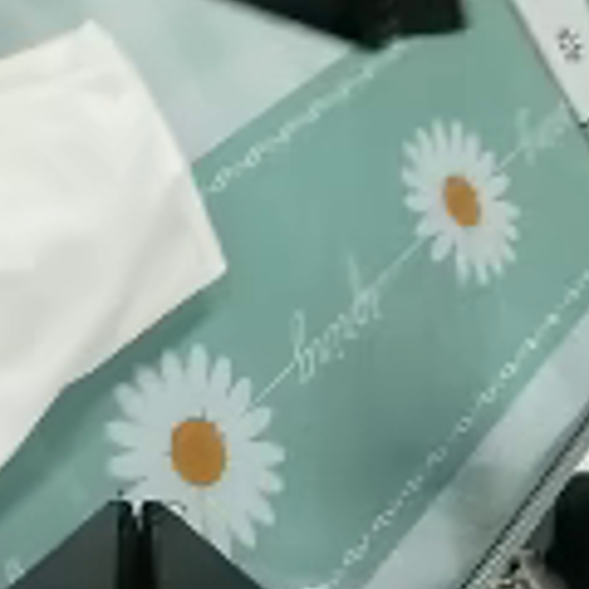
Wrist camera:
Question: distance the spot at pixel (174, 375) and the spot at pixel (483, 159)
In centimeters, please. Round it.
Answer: 34 cm

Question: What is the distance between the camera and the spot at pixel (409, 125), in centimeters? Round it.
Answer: 82 cm

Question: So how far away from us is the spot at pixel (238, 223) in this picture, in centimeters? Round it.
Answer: 69 cm

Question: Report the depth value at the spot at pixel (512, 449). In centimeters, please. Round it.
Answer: 81 cm

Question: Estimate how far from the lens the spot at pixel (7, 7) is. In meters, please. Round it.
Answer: 0.62 m

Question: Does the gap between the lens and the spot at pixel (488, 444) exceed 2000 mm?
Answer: no

